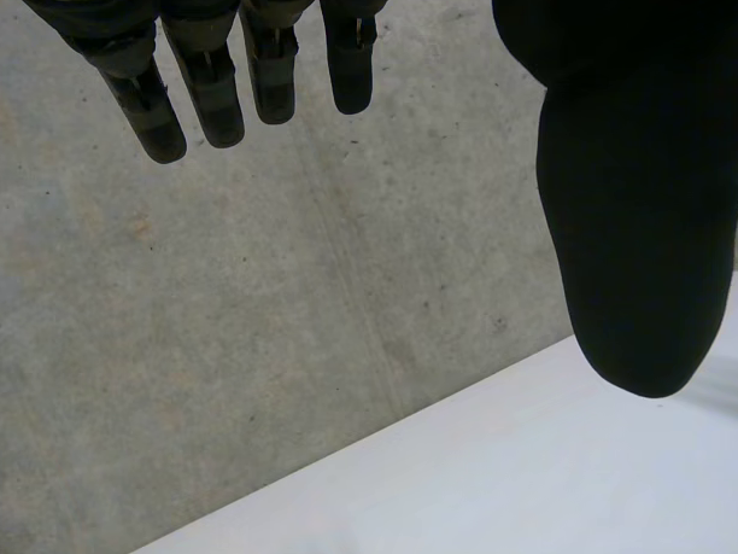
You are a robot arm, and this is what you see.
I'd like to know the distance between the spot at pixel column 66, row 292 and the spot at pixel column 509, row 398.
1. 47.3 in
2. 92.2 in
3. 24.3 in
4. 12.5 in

3. 24.3 in

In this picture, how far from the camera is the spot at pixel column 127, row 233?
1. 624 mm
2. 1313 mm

1. 624 mm

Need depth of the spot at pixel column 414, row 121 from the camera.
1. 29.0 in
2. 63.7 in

1. 29.0 in

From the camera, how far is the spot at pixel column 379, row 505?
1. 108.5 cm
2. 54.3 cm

2. 54.3 cm

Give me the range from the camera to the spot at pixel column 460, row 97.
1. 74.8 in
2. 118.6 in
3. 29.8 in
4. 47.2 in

3. 29.8 in

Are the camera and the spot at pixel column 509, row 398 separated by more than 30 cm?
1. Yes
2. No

1. Yes

